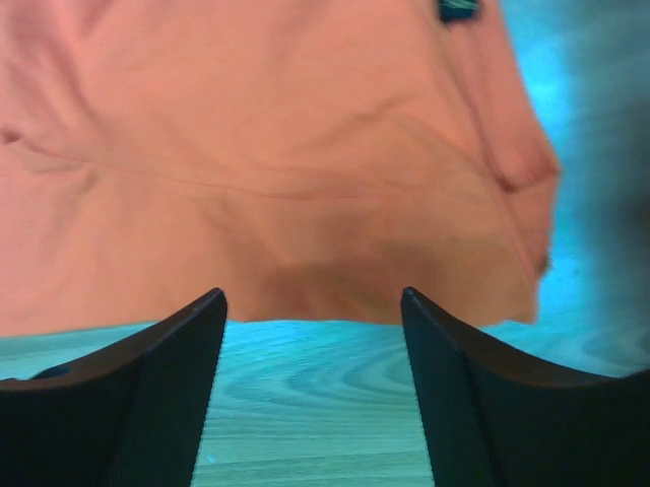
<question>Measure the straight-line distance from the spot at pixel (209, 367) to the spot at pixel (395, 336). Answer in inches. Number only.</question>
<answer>3.6</answer>
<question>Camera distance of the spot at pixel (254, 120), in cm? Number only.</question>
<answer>18.0</answer>
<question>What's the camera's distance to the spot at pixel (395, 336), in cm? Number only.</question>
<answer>18.7</answer>
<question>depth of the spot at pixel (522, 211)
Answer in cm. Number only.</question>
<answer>16.5</answer>
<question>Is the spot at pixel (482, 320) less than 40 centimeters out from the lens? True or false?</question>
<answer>true</answer>
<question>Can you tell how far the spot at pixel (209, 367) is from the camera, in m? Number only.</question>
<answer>0.128</answer>
